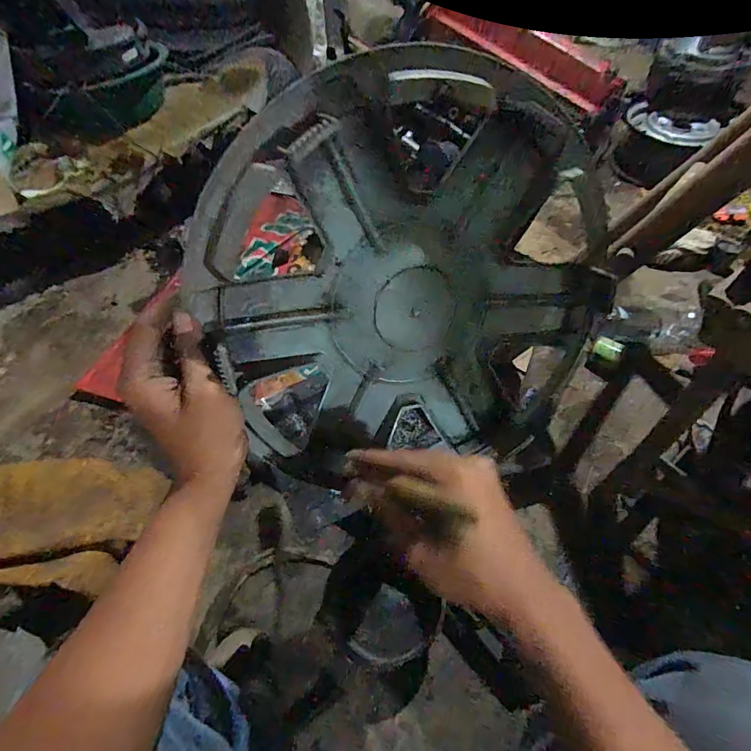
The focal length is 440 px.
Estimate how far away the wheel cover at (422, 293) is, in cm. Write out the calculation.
Opposite edges: (338, 61), (338, 488)
Physical span ≈ 36.3 cm
Apparent span = 488 − 61 = 427 px
Depth = focal length × physical span / apparent span = 440 × 36.3 / 427 = 37.4 cm
